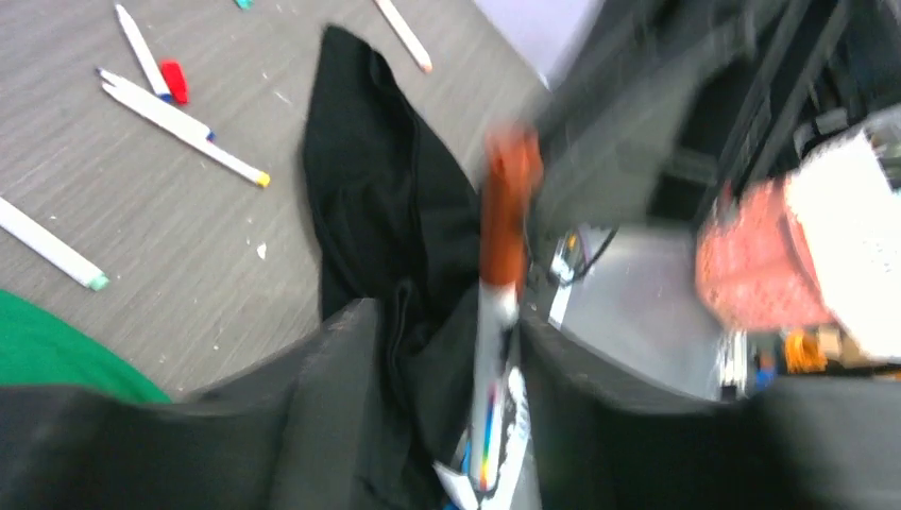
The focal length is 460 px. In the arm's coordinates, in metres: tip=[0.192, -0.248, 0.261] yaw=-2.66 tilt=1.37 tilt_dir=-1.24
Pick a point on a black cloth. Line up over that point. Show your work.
Black cloth: at (392, 199)
Going straight down, the gripper lands at: (442, 312)
Offset right in the picture ≈ 0.090 m, ignoring height (the point only appears left of the landing spot because of the viewpoint)
Offset up in the picture ≈ 0.191 m
Picture right, in the arm's axes = (cos(yaw), sin(yaw)) = (cos(-2.66), sin(-2.66)) = (-0.886, -0.463)
Picture up, in the arm's axes = (-sin(yaw), cos(yaw)) = (0.463, -0.886)
Move = offset right * picture right + offset up * picture up = 0.090 * (-0.886, -0.463) + 0.191 * (0.463, -0.886) = (0.009, -0.211) m
Target = tip + move = (0.192, -0.248) + (0.009, -0.211) = (0.201, -0.459) m
Distance to move = sqrt(0.009^2 + (-0.211)^2) = 0.211 m
Lined up before the move (within 0.02 m)? 0.211 >= 0.02, so no
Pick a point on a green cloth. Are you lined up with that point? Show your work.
Green cloth: at (48, 355)
Going straight down, the gripper lands at: (442, 312)
Offset right in the picture ≈ -0.118 m
Offset up in the picture ≈ 0.014 m, ignoring height (the point only appears below the landing spot because of the viewpoint)
Picture right, in the arm's axes = (cos(yaw), sin(yaw)) = (cos(-2.66), sin(-2.66)) = (-0.886, -0.463)
Picture up, in the arm's axes = (-sin(yaw), cos(yaw)) = (0.463, -0.886)
Move = offset right * picture right + offset up * picture up = -0.118 * (-0.886, -0.463) + 0.014 * (0.463, -0.886) = (0.111, 0.042) m
Target = tip + move = (0.192, -0.248) + (0.111, 0.042) = (0.303, -0.206) m
Distance to move = sqrt(0.111^2 + 0.042^2) = 0.119 m
Lined up (within 0.02 m)? 0.119 >= 0.02, so no
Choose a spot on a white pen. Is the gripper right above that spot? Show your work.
White pen: at (233, 164)
Going straight down, the gripper lands at: (442, 312)
Offset right in the picture ≈ -0.049 m
Offset up in the picture ≈ 0.179 m
Picture right, in the arm's axes = (cos(yaw), sin(yaw)) = (cos(-2.66), sin(-2.66)) = (-0.886, -0.463)
Picture up, in the arm's axes = (-sin(yaw), cos(yaw)) = (0.463, -0.886)
Move = offset right * picture right + offset up * picture up = -0.049 * (-0.886, -0.463) + 0.179 * (0.463, -0.886) = (0.126, -0.136) m
Target = tip + move = (0.192, -0.248) + (0.126, -0.136) = (0.318, -0.384) m
Distance to move = sqrt(0.126^2 + (-0.136)^2) = 0.185 m
Lined up (within 0.02 m)? 0.185 >= 0.02, so no
